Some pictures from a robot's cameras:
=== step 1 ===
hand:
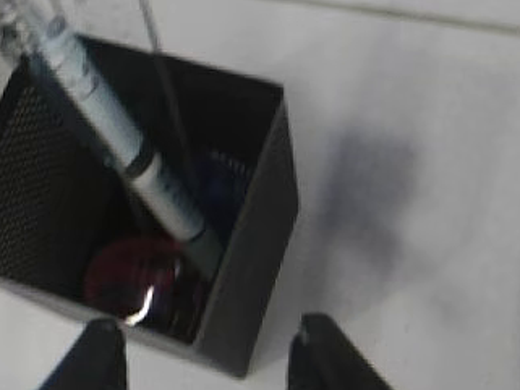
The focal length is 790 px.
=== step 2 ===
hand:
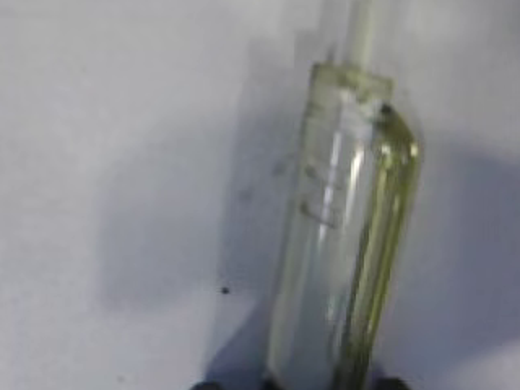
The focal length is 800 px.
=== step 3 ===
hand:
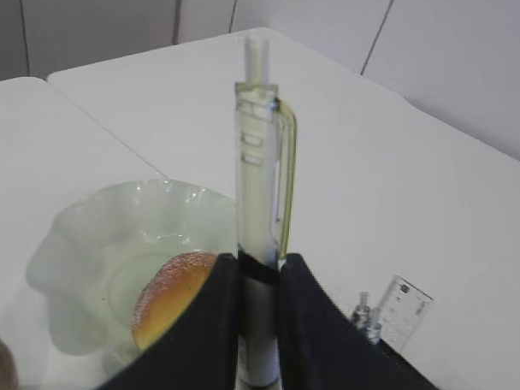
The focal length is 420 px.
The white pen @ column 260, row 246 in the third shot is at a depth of 109mm.
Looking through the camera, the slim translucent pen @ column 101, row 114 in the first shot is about 207mm away.
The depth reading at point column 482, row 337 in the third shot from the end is 284mm.
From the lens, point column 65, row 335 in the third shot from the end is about 296mm away.
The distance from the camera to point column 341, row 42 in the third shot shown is 993mm.
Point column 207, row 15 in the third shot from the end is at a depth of 335mm.
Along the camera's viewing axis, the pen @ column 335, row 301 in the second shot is 108mm out.
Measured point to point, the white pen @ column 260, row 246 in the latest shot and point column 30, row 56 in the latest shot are 1282mm apart.
